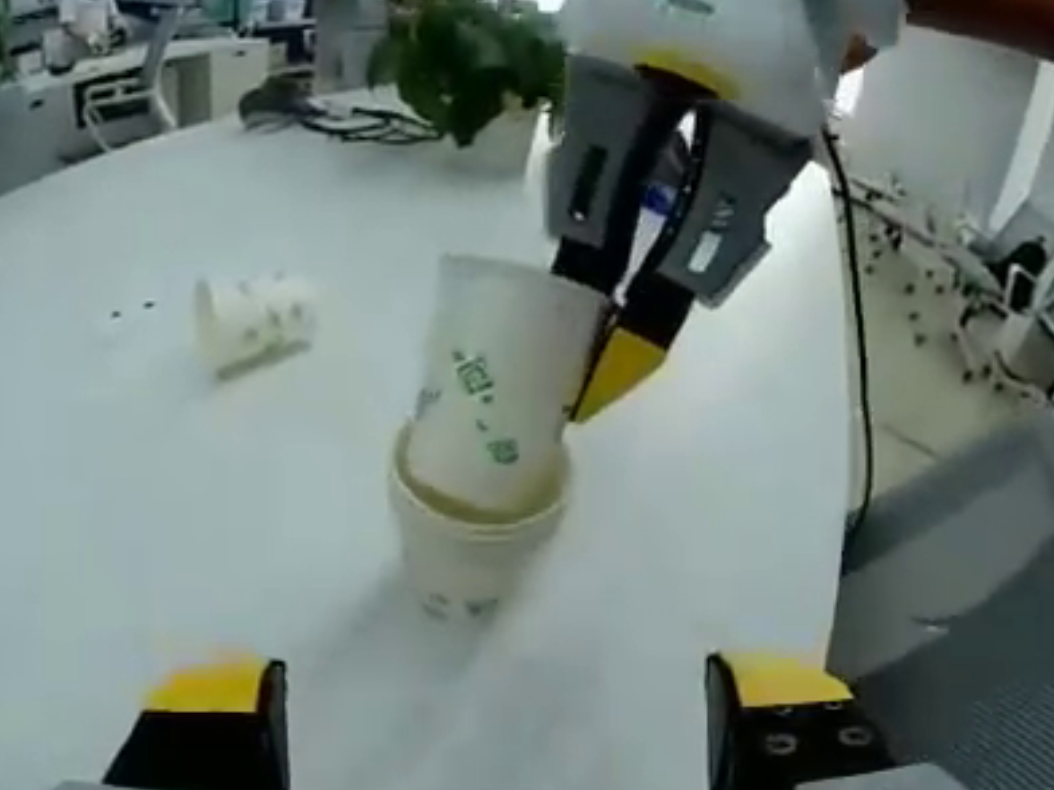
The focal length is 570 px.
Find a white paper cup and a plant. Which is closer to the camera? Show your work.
White paper cup: pixel (466, 562), depth ≈ 21.8 cm
Plant: pixel (466, 57), depth ≈ 65.1 cm
Compare the depths: 21.8 < 65.1
Closer: white paper cup
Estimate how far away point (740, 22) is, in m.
0.090
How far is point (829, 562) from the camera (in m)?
0.332
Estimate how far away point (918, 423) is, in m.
1.973
